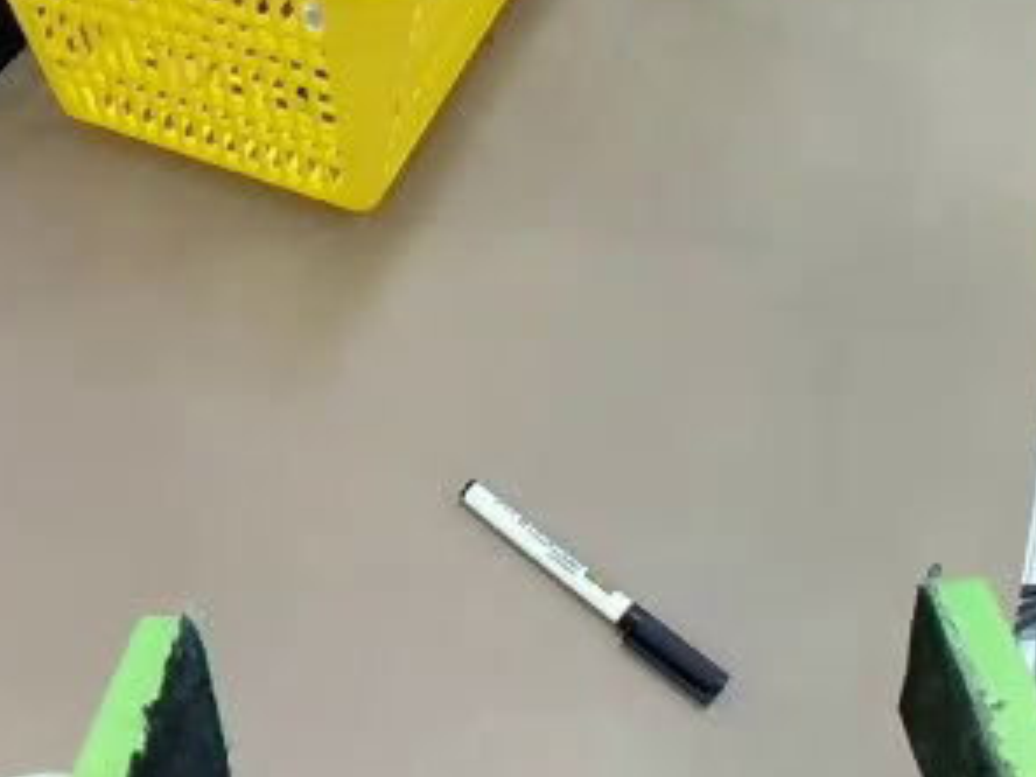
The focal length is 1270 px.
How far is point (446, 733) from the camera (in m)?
0.47
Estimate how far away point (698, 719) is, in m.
0.48
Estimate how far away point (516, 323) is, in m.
0.60
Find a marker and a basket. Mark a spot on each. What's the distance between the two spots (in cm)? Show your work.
Marker: at (649, 638), depth ~ 49.1 cm
Basket: at (222, 8), depth ~ 52.4 cm
Offset in the image plane ~ 31.4 cm
Depth offset = 52.4 - 49.1 = 3.3 cm
Straight-line distance = sqrt(offset in the image plane**2 + depth offset**2) = sqrt(31.4**2 + 3.3**2) = 31.6 cm
